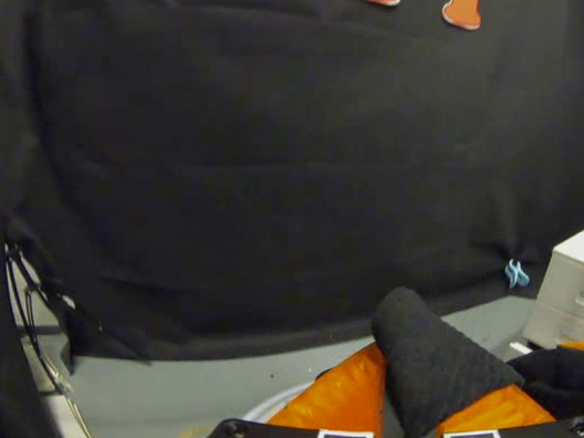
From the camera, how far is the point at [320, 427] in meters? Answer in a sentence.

The point at [320, 427] sits 0.091 m from the camera.

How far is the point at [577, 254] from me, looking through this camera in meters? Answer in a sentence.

From the lens, the point at [577, 254] is about 0.535 m away.

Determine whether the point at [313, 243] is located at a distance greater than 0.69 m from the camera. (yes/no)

yes

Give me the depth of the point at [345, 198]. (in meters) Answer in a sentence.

The point at [345, 198] is at a depth of 0.921 m.

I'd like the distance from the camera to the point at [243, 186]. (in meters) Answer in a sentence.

The depth of the point at [243, 186] is 0.852 m.

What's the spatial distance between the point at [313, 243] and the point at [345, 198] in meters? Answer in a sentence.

The distance separating the point at [313, 243] and the point at [345, 198] is roughly 0.165 m.

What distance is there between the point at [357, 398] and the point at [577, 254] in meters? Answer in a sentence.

The actual distance between the point at [357, 398] and the point at [577, 254] is close to 0.691 m.

